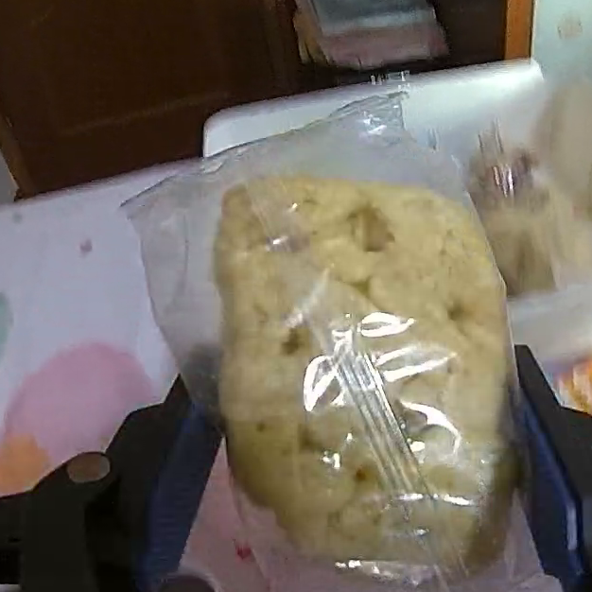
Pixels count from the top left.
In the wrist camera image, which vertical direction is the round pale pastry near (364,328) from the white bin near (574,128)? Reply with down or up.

down

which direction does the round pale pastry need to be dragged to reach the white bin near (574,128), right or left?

right

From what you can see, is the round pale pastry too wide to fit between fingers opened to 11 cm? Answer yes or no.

No

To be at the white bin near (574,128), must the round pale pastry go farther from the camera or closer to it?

farther

